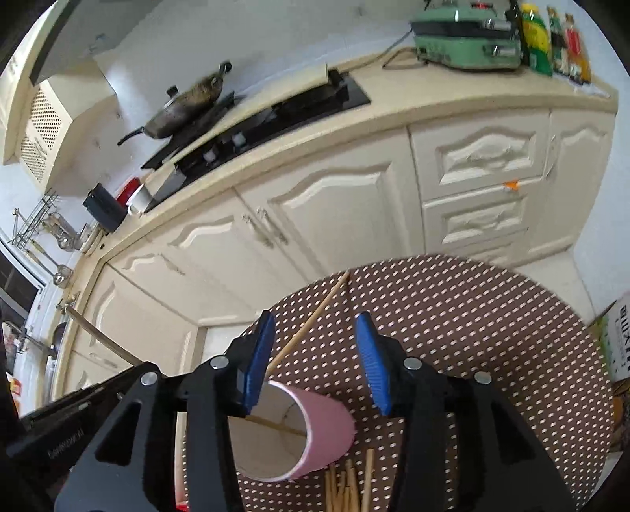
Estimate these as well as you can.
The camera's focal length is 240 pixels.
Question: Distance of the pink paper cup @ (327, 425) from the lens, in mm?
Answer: The distance from the camera to the pink paper cup @ (327, 425) is 145 mm.

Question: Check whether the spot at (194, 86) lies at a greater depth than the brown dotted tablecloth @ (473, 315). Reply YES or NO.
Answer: YES

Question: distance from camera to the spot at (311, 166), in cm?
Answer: In this image, the depth of the spot at (311, 166) is roughly 48.1 cm.

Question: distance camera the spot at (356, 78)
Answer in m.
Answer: The range from the camera to the spot at (356, 78) is 0.596 m.

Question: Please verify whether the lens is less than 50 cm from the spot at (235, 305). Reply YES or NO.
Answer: NO

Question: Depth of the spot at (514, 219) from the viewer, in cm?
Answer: From the viewpoint of this photo, the spot at (514, 219) is 55.6 cm away.

